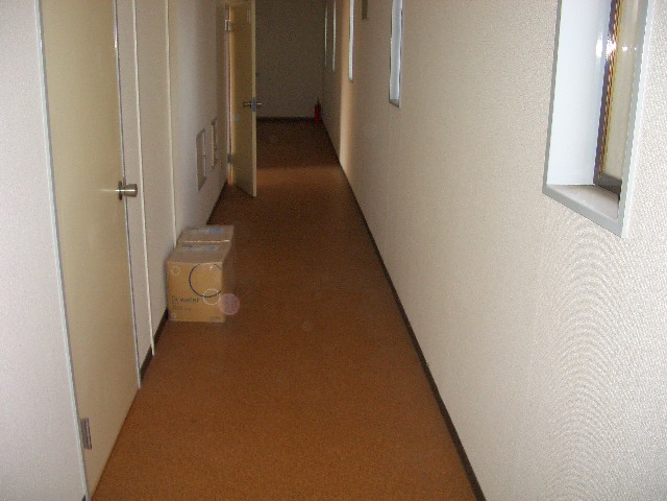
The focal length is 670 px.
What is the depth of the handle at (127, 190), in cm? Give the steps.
Opposite edges: (116, 190), (138, 190)
Actual span ≈ 8.8 cm
Span in pixels = 138 - 116 = 22 px
Distance from the camera = focal length · actual span / span in pixels = 670 · 8.8 / 22 = 268.0 cm
